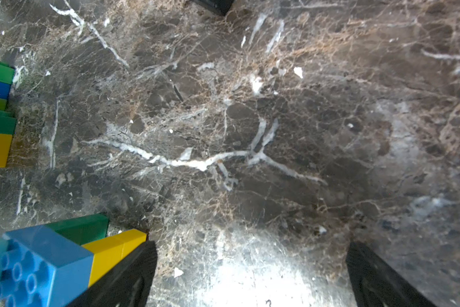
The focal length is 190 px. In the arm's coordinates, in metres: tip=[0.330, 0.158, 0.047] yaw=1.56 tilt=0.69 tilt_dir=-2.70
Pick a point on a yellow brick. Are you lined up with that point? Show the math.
Yellow brick: at (115, 249)
Spot straight below the gripper: (269, 228)
Gap right in the image: about -0.105 m
Gap up in the image: about -0.016 m
Image right, in the arm's axes = (cos(yaw), sin(yaw)) = (cos(1.56), sin(1.56)) = (0.011, 1.000)
Image up, in the arm's axes = (-sin(yaw), cos(yaw)) = (-1.000, 0.011)
Move = gap right * image right + gap up * image up = -0.105 * (0.011, 1.000) + (-0.016) * (-1.000, 0.011) = (0.015, -0.105) m
New position = tip + move = (0.330, 0.158) + (0.015, -0.105) = (0.345, 0.053) m
Distance to move = sqrt(0.015^2 + (-0.105)^2) = 0.106 m
Lined up (within 0.02 m)? 0.106 >= 0.02, so no
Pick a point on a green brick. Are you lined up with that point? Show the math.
Green brick: at (82, 227)
Spot straight below the gripper: (269, 228)
Gap right in the image: about -0.150 m
Gap up in the image: about -0.009 m
Image right, in the arm's axes = (cos(yaw), sin(yaw)) = (cos(1.56), sin(1.56)) = (0.011, 1.000)
Image up, in the arm's axes = (-sin(yaw), cos(yaw)) = (-1.000, 0.011)
Move = gap right * image right + gap up * image up = -0.150 * (0.011, 1.000) + (-0.009) * (-1.000, 0.011) = (0.007, -0.150) m
New position = tip + move = (0.330, 0.158) + (0.007, -0.150) = (0.337, 0.008) m
Distance to move = sqrt(0.007^2 + (-0.150)^2) = 0.150 m
Lined up (within 0.02 m)? 0.150 >= 0.02, so no
